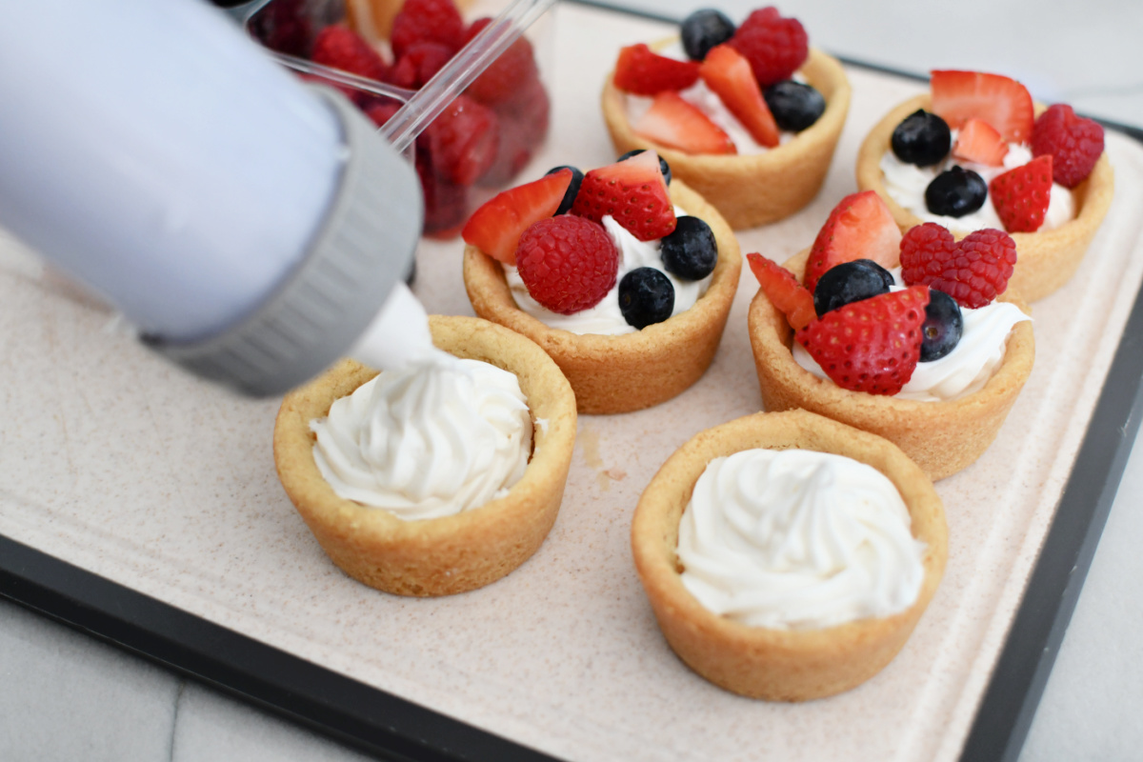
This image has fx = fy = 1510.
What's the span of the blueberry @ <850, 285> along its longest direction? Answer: 0.019 m
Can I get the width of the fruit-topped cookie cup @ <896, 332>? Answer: 0.070 m
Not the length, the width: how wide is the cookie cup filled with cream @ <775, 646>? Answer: 0.066 m
